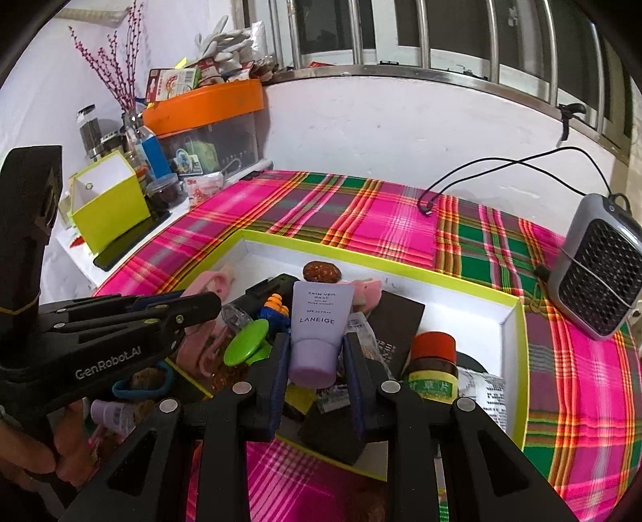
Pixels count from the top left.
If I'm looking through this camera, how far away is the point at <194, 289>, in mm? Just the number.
160
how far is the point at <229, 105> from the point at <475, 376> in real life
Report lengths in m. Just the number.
0.541
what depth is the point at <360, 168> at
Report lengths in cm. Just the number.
51.5
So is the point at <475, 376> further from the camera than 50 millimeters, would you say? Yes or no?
Yes
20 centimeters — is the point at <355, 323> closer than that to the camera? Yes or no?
Yes
